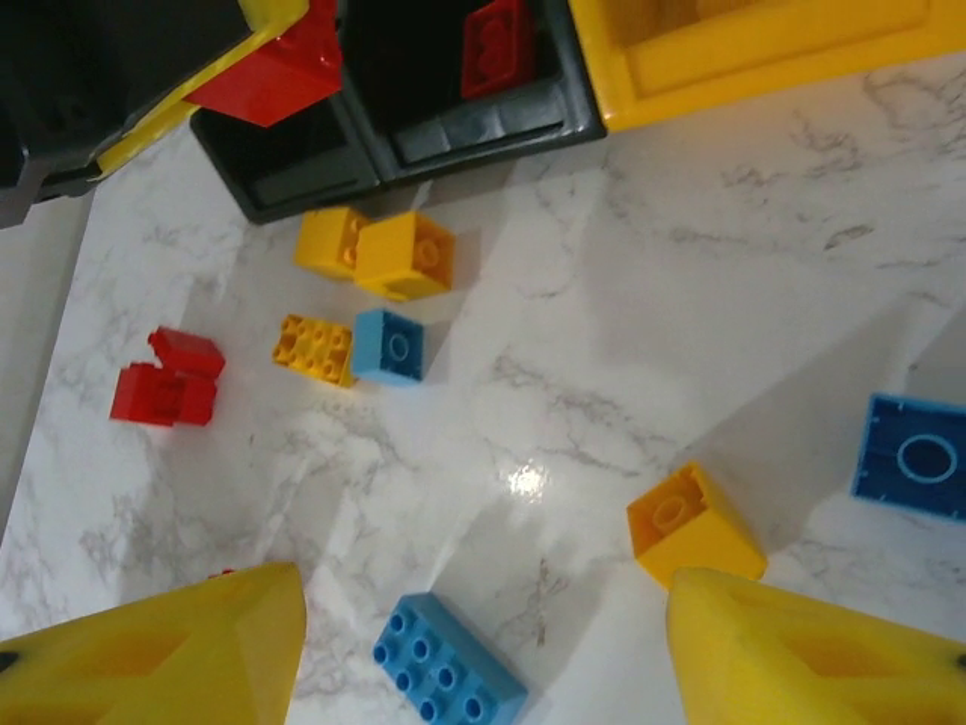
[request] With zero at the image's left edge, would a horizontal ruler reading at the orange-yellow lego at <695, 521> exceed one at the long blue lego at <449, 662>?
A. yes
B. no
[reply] A.
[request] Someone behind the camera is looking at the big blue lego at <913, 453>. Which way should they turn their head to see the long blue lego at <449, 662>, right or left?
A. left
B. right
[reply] A.
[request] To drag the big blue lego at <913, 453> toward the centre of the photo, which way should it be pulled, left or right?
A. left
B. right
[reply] A.
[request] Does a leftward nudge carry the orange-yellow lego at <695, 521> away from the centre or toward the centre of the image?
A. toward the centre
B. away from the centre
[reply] A.
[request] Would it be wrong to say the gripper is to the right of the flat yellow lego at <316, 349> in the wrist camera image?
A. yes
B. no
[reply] B.
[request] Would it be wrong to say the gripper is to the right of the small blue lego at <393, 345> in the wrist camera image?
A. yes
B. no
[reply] B.
